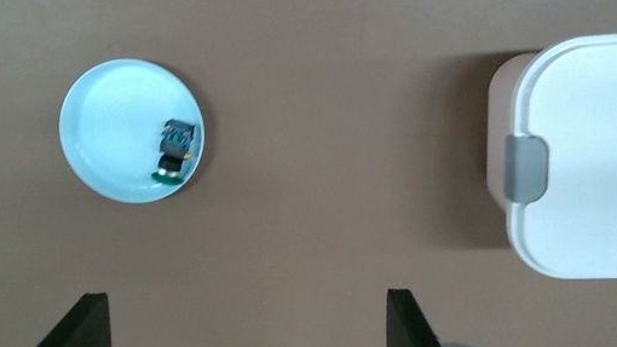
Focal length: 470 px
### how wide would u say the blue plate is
0.187 metres.

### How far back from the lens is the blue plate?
0.602 metres.

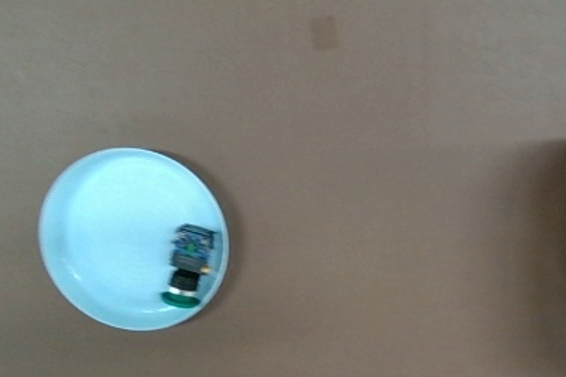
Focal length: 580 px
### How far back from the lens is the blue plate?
0.584 metres.

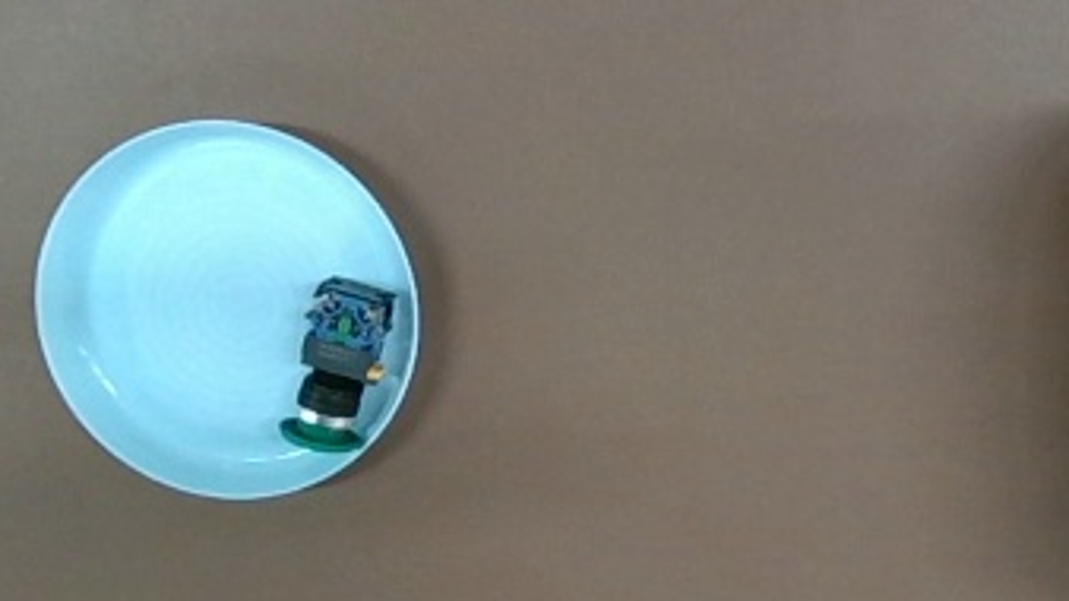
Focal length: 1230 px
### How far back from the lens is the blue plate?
0.595 metres.

